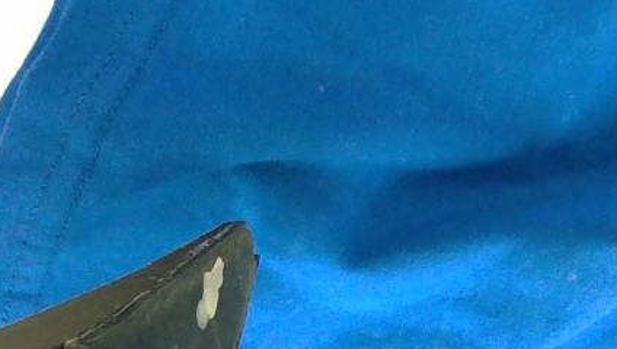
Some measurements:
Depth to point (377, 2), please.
about 5.8in
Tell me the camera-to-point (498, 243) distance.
about 6.7in
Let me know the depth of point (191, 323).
about 4.7in
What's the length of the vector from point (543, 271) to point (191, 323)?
about 4.1in
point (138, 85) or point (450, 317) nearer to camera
point (138, 85)
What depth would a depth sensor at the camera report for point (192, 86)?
about 6.0in
